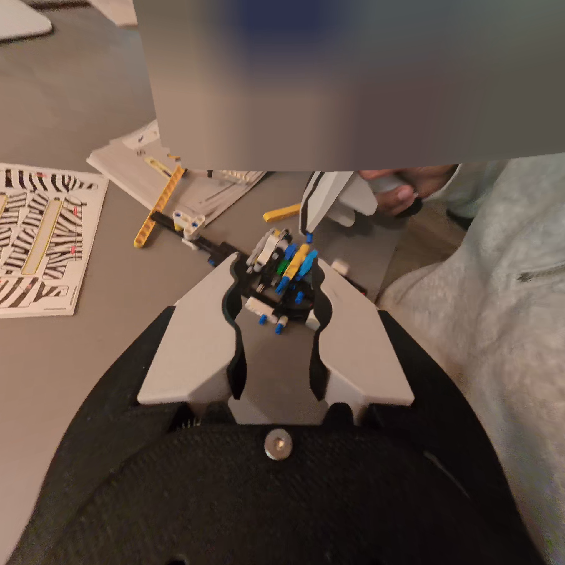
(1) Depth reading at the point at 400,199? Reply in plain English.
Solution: Approximately 23.9 cm.
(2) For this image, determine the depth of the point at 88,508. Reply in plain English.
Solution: Somewhere near 4.2 cm.
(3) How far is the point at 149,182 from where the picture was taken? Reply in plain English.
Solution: Estimated at 24.2 cm.
